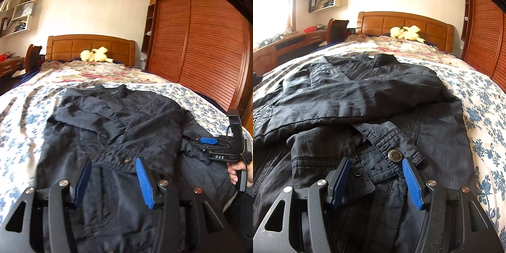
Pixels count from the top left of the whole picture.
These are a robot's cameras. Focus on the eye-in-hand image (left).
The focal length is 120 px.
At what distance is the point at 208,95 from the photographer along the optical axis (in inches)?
33.56

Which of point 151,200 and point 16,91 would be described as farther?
point 16,91

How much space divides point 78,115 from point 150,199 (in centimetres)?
30.5

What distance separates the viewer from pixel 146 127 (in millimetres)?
288

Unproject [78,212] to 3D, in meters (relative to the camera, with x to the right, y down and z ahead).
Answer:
(-0.055, 0.104, 0.109)

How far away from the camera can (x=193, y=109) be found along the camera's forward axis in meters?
0.63

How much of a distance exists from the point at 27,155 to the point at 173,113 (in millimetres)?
411

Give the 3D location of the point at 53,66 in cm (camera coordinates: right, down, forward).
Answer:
(-86.4, -75.7, 113.3)

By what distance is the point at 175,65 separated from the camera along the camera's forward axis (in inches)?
46.28

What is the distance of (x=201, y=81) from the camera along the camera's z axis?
2.959 ft

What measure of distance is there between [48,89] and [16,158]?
483mm

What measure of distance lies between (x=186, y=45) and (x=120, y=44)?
1122mm

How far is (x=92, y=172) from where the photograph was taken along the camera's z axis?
169 mm

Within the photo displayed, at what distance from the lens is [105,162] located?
190 mm

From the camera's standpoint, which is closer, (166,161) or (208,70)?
(166,161)

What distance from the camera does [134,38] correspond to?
5.617 feet

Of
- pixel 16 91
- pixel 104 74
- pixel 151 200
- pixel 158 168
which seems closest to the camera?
pixel 151 200
